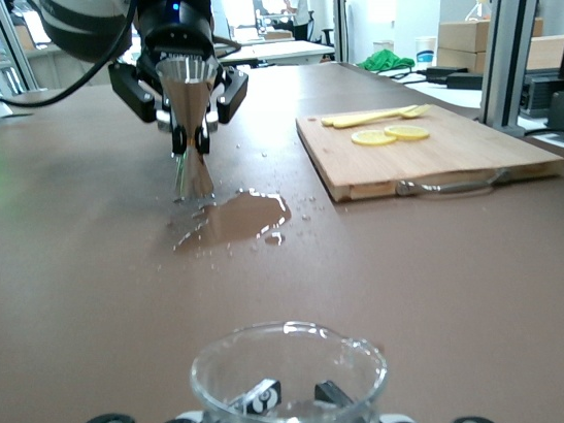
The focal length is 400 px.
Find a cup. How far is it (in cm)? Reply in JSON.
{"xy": [287, 391], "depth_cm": 15.0}
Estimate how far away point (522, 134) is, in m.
0.55
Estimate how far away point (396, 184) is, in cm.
38.1
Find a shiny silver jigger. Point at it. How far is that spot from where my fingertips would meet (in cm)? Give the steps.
Where the fingertips would meet: pixel (301, 394), depth ~ 16.4 cm
Shiny silver jigger: pixel (186, 77), depth ~ 33.0 cm
Forward = object depth - fingertip depth = 33.0 - 16.4 = 16.6 cm
Right of the fingertips ~ -10.7 cm
Down from the fingertips ~ -20.2 cm
Distance = sqrt(forward**2 + right**2 + down**2) = sqrt(16.6**2 + (-10.7)**2 + (-20.2)**2) = 28.3 cm
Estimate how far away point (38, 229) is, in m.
0.38
